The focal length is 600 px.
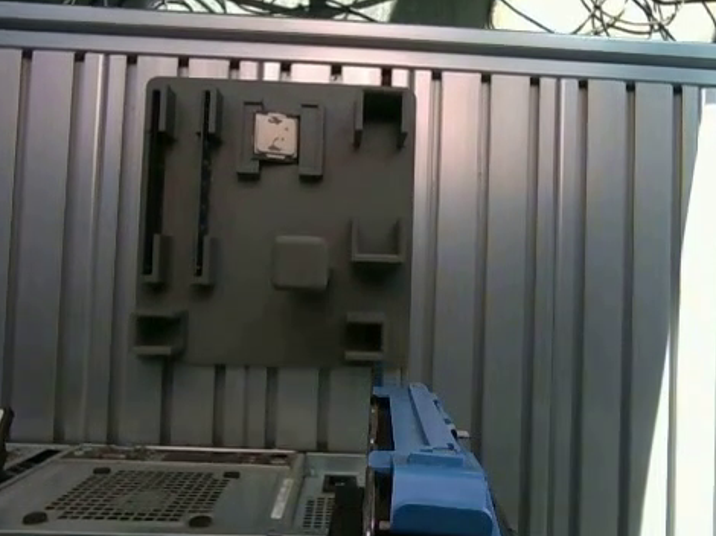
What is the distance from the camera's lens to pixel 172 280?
0.459 metres

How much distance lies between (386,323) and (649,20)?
1.277m

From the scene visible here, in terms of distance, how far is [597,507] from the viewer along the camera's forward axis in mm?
462

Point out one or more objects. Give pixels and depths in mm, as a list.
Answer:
- grey moulded fixture plate (278, 244): 324 mm

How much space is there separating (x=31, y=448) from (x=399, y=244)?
0.304 m

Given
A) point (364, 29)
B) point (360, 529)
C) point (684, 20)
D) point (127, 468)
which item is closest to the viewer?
point (360, 529)

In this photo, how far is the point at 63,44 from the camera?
18.79 inches

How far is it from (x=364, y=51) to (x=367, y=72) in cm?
1.8

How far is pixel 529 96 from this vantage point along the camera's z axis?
48.1 centimetres

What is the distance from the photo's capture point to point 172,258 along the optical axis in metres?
0.459

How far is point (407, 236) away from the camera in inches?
18.38

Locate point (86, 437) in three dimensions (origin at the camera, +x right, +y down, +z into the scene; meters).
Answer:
(-0.206, 0.129, 0.460)

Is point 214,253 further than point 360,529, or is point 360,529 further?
point 214,253

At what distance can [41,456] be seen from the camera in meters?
0.421

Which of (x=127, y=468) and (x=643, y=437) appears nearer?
(x=127, y=468)

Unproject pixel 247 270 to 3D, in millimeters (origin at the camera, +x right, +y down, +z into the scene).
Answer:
(-83, 2, 461)

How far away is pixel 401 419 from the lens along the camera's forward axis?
0.161m

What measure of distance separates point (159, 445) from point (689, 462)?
1.369ft
